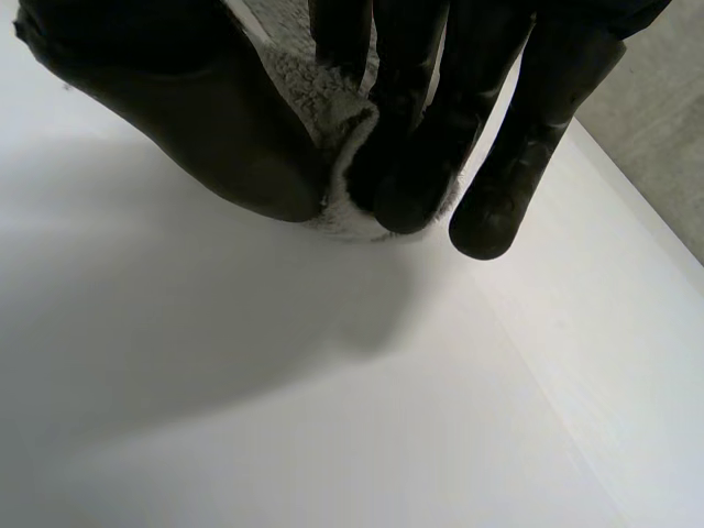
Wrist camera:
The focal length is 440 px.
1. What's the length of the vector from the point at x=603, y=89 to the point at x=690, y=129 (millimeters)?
125
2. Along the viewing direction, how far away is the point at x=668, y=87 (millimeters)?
567
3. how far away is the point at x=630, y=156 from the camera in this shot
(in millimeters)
603
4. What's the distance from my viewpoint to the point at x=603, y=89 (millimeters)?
619
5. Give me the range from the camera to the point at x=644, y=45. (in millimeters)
582
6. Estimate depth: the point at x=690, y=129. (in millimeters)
555
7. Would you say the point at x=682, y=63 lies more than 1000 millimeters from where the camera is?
No
